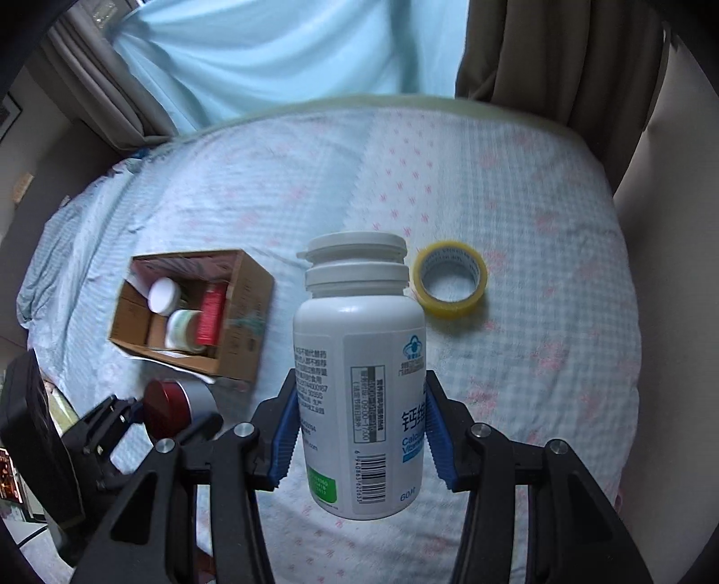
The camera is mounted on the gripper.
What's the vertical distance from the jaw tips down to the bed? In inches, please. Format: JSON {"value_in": 8.3}
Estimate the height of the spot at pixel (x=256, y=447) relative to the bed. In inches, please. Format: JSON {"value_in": 10.6}
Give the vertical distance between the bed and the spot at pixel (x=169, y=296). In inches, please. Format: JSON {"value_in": 2.0}
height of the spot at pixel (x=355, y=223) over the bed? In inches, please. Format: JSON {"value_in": 0.0}
